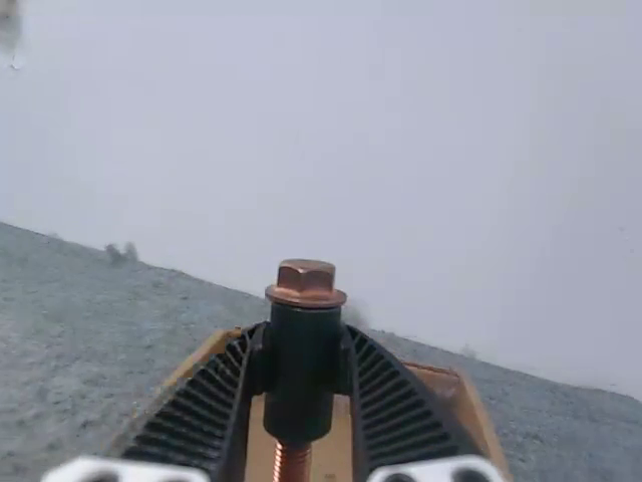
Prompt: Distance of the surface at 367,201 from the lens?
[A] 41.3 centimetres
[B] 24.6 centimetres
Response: A

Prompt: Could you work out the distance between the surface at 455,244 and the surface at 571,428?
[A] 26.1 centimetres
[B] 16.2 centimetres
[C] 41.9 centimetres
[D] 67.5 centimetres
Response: B

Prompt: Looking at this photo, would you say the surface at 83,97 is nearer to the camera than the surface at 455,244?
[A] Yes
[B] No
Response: B

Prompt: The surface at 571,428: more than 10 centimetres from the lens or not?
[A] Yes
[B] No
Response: A

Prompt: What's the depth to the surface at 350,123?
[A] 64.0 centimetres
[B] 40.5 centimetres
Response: B

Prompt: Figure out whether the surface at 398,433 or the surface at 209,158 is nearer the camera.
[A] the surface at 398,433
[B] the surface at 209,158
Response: A

